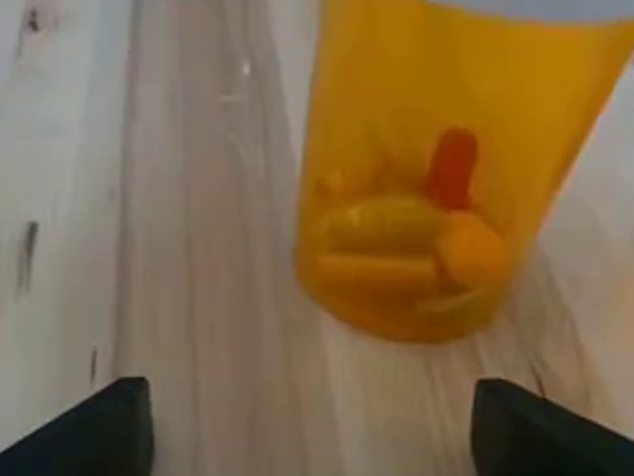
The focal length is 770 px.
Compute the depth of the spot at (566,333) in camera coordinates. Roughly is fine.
13cm.

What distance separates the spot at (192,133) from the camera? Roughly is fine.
Depth: 16cm.

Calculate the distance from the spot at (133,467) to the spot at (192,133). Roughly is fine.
About 8cm, straight-line.

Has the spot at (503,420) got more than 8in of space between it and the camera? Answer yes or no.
no

